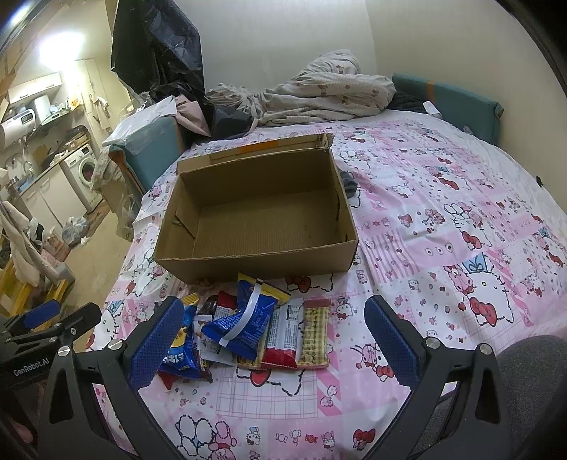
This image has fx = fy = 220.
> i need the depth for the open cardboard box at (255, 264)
roughly 0.281 m
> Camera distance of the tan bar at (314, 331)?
roughly 0.249 m
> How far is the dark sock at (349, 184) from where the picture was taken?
roughly 0.434 m
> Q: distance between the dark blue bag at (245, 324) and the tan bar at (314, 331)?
roughly 0.088 m
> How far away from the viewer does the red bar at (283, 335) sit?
roughly 0.247 m
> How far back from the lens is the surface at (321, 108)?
roughly 0.916 m
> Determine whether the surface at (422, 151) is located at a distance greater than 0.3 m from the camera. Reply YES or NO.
YES
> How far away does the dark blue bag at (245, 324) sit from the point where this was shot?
roughly 0.224 m
